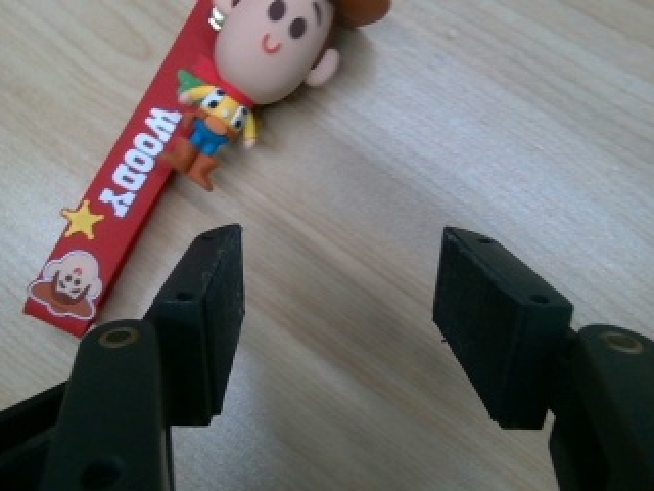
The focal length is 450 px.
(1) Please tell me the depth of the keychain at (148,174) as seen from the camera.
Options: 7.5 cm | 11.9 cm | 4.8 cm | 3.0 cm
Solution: 11.9 cm
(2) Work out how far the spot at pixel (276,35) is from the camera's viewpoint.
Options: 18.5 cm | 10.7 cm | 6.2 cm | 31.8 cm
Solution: 10.7 cm
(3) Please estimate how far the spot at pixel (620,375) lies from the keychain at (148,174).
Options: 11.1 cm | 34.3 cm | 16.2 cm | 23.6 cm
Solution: 11.1 cm
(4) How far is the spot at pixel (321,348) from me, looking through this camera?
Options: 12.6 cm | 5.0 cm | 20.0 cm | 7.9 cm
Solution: 12.6 cm
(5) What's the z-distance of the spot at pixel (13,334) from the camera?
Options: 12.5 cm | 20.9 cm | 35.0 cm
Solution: 12.5 cm
